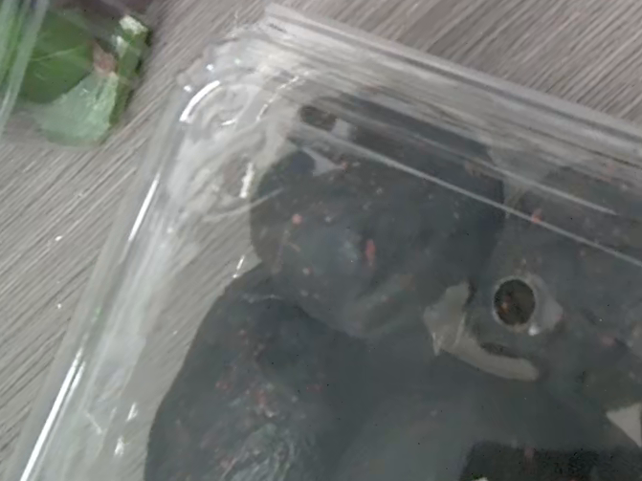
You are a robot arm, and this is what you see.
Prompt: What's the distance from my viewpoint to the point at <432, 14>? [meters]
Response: About 0.219m from the camera.

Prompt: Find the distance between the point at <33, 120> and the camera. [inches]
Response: Looks like 10.6in.

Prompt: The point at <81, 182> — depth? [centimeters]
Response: About 29.2cm.

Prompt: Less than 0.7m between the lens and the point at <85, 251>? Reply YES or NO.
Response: YES

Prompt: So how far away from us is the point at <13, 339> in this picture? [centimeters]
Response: Its depth is about 29.9cm.

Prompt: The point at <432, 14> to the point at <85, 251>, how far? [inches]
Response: Estimated: 6.2in.

